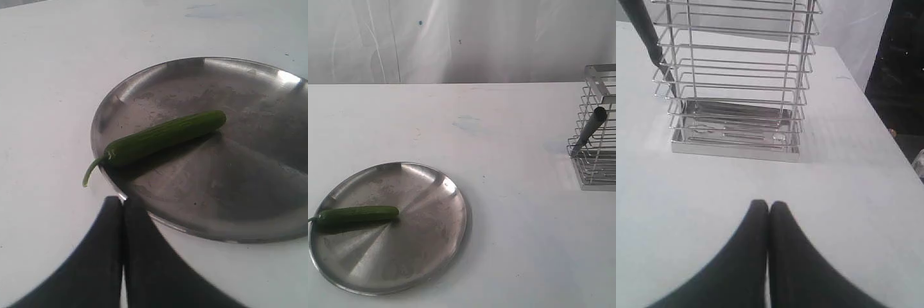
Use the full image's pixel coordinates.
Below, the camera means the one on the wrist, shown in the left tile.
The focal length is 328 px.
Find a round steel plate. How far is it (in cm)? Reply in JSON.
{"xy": [258, 188], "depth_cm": 27.5}
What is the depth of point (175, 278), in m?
0.07
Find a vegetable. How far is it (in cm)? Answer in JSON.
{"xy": [163, 138], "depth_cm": 30.8}
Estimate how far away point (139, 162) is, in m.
0.31
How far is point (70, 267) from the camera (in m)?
0.07
